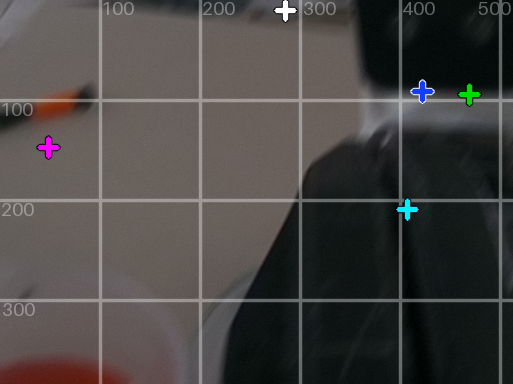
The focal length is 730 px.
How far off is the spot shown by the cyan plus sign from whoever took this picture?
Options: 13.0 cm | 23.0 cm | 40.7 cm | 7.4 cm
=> 7.4 cm
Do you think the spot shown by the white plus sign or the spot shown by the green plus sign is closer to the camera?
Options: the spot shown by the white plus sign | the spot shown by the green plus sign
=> the spot shown by the green plus sign
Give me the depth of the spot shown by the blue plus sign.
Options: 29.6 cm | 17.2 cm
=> 17.2 cm
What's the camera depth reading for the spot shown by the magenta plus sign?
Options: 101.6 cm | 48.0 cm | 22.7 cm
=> 48.0 cm
